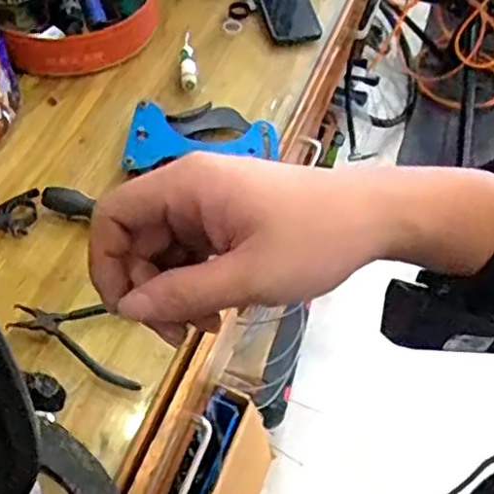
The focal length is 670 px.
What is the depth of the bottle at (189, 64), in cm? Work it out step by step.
Opposite edges: (188, 30), (187, 91)
True span ≈ 8.6 cm
Apparent span = √((188 - 187)² + (91 - 30)²) = 61 px
Distance = focal length × true span / apparent span = 670 × 8.6 / 61 = 94.5 cm
